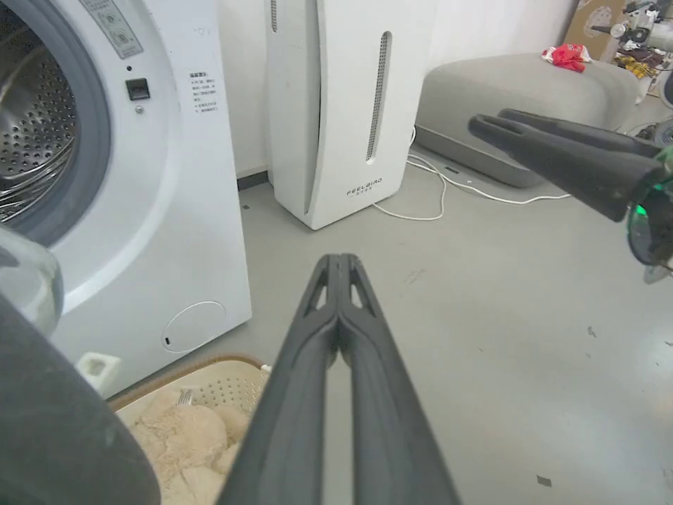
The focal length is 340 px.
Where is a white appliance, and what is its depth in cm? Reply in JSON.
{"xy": [347, 46], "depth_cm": 69.0}
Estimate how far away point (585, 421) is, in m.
0.624
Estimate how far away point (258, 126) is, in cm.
104.6
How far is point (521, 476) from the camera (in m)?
0.545
